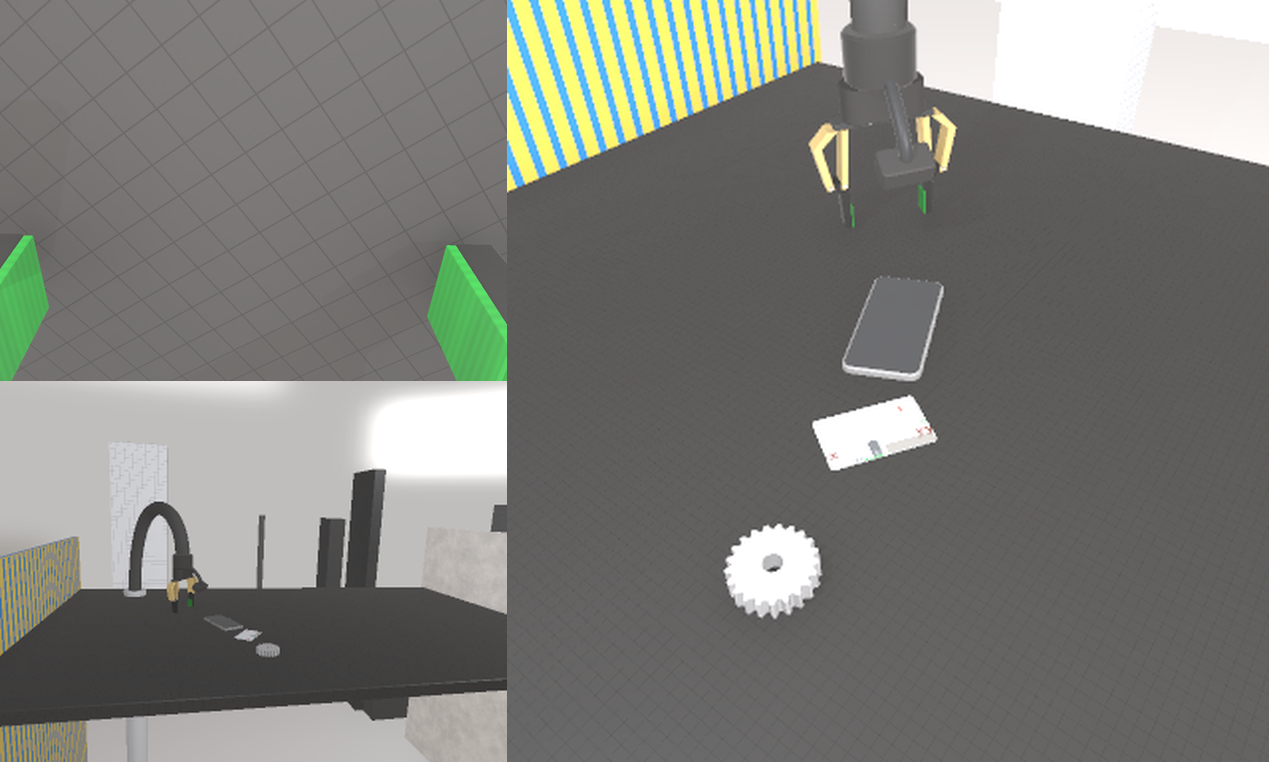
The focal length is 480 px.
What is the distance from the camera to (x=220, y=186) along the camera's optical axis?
0.098 metres

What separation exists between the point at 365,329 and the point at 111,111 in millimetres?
76

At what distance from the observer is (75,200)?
0.100 meters

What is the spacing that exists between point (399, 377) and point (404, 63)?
80 mm

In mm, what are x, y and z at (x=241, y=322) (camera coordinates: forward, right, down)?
(116, -3, 31)

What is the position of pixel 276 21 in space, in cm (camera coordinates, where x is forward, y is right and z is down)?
(8.2, 0.4, -2.9)

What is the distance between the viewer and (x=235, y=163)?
9.5 cm

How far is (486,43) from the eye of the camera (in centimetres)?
8.4

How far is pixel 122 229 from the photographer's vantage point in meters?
0.104

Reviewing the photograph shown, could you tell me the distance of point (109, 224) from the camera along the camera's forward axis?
0.338ft

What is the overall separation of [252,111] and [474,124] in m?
0.041

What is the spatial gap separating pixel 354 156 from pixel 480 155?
2.4 centimetres

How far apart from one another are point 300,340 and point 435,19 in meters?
0.077

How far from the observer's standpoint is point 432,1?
0.264ft

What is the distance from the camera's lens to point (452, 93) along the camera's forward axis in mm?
88

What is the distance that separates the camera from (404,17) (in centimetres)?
8.2

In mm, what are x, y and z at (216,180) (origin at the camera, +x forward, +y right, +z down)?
(97, -8, -2)
